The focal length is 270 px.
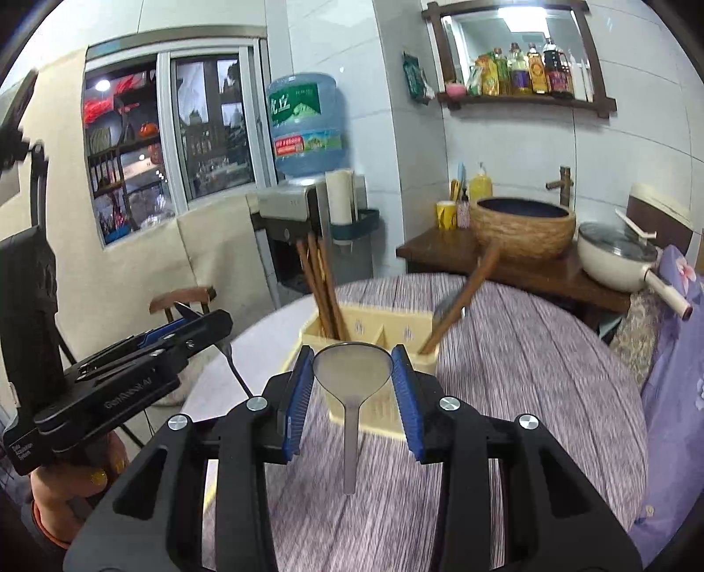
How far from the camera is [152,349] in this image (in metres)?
0.10

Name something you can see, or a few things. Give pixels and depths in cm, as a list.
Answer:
- pale grey metal spoon [352, 374]: 11.7 cm
- purple striped table [528, 352]: 39.0 cm

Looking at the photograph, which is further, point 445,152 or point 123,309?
point 445,152

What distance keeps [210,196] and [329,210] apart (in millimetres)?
502

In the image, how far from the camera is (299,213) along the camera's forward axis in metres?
0.84

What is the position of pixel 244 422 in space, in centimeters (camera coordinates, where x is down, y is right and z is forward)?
(4.1, -3.2, 6.8)

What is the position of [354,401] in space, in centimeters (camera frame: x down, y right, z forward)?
(5.2, 0.1, 11.2)

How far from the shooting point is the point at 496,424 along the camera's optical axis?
67 millimetres

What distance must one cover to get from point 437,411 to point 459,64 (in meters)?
1.32

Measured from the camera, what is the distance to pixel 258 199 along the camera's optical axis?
98.5cm

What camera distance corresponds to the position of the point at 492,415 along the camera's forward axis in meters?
0.30

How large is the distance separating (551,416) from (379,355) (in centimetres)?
34.1

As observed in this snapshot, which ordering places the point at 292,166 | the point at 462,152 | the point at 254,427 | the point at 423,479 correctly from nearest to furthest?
the point at 254,427 < the point at 423,479 < the point at 292,166 < the point at 462,152

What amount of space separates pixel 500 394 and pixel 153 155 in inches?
51.63

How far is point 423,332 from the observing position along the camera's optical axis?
288 millimetres

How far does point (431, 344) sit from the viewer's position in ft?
0.78

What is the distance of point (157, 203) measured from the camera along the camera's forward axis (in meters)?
0.86
